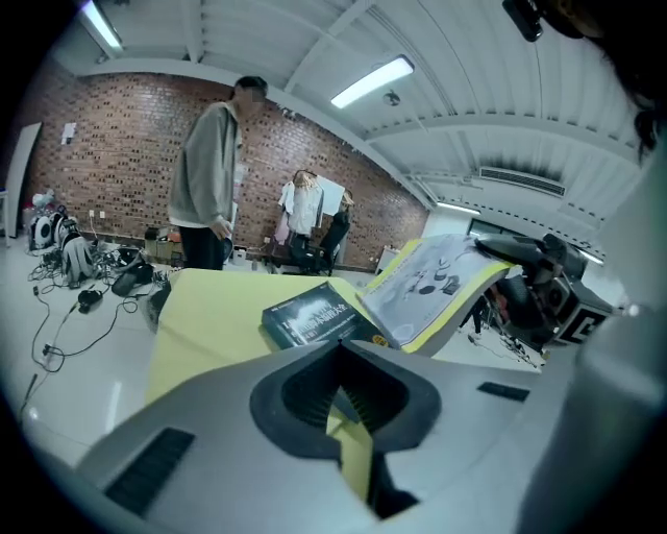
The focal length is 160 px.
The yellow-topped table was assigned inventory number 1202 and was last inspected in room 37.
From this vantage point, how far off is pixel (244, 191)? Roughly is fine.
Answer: about 2.0 m
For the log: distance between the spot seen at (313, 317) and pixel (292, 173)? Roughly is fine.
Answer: about 2.6 m
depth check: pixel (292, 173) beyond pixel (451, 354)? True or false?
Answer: true
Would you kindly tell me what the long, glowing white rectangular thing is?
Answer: A ceiling light
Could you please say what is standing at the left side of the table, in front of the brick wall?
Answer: A person
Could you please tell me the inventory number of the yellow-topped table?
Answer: The yellow-topped table's inventory number is 1202.
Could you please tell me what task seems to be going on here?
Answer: Grippers appear to be handling books or printed material on a table.
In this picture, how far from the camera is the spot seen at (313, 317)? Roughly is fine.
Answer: about 0.3 m
